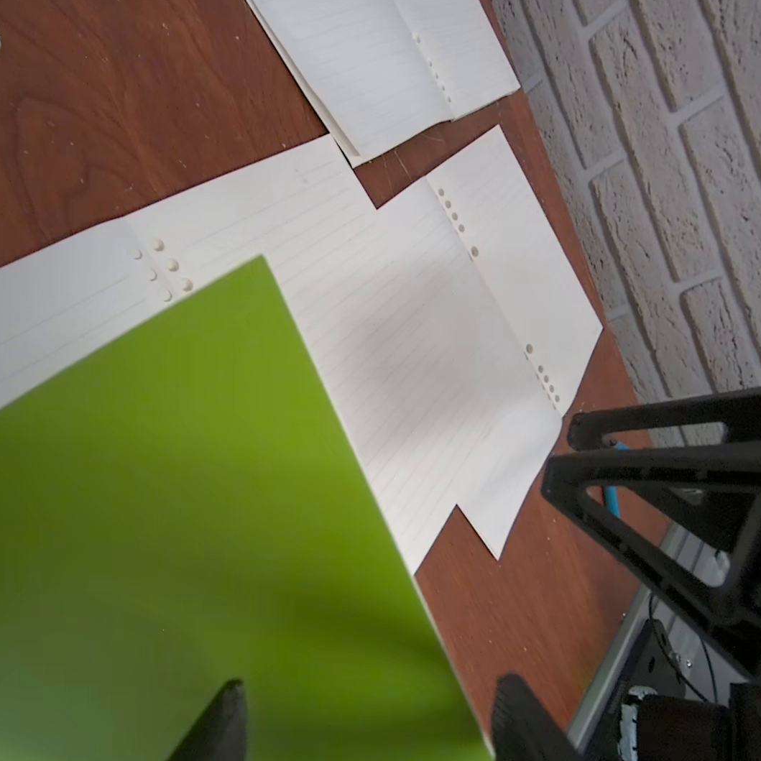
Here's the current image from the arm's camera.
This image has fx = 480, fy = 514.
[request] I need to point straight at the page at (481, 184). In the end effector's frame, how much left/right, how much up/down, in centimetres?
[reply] 8.3 centimetres right, 6.6 centimetres up
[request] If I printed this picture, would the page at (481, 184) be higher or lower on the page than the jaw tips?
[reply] higher
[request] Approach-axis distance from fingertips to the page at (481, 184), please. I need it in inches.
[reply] 14.3 inches
